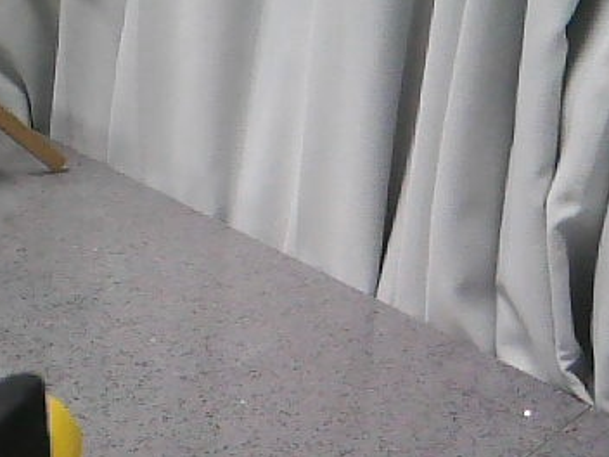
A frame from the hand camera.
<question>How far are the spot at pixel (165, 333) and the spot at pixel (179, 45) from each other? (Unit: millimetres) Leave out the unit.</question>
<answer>327</answer>
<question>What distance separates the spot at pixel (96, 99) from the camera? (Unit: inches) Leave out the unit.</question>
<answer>37</answer>
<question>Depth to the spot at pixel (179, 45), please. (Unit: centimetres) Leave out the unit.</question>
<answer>83</answer>
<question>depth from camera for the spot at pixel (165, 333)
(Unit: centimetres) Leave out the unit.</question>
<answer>63</answer>
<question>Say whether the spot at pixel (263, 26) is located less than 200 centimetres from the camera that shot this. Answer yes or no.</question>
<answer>yes</answer>
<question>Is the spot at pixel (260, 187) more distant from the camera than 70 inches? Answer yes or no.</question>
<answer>no</answer>
